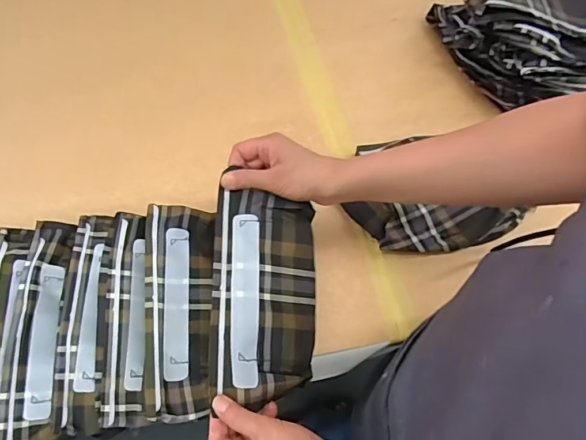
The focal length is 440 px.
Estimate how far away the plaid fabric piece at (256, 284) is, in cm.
43.6
